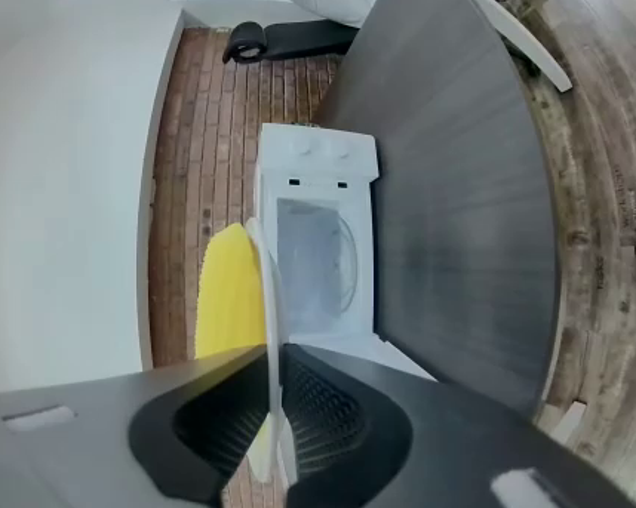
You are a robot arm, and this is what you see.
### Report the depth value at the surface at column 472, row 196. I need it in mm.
270mm

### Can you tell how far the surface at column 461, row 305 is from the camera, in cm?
29.0cm

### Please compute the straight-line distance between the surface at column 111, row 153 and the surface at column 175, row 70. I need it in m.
0.547m

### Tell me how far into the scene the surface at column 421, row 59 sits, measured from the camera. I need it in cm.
30.1cm

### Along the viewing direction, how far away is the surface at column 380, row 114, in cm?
43.7cm

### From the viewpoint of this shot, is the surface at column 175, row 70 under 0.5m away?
nope

